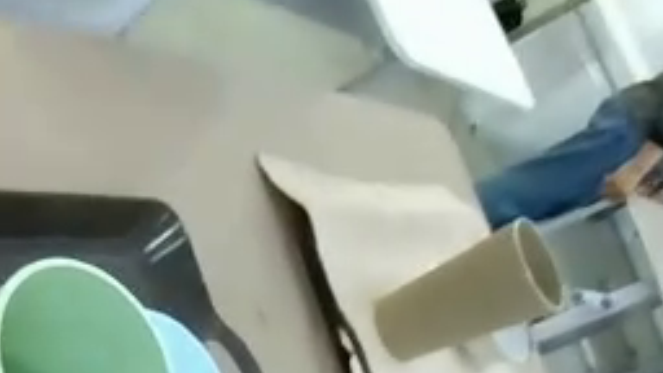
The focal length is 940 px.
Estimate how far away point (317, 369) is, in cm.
76.6
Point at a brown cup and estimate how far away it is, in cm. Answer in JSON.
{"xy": [495, 286], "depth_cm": 77.8}
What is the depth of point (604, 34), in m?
3.328
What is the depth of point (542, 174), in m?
2.726
